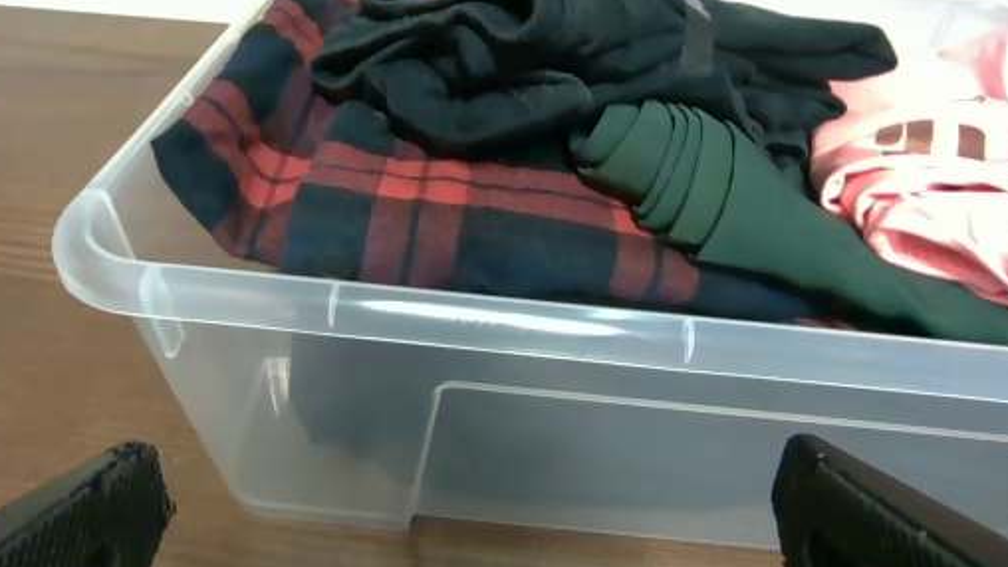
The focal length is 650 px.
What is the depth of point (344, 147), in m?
0.220
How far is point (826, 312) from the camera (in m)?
0.211
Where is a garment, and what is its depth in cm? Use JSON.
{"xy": [493, 64], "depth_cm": 20.4}
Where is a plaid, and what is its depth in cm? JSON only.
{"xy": [320, 197], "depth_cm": 20.2}
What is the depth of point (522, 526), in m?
0.245
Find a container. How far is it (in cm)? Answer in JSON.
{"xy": [391, 403], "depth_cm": 18.4}
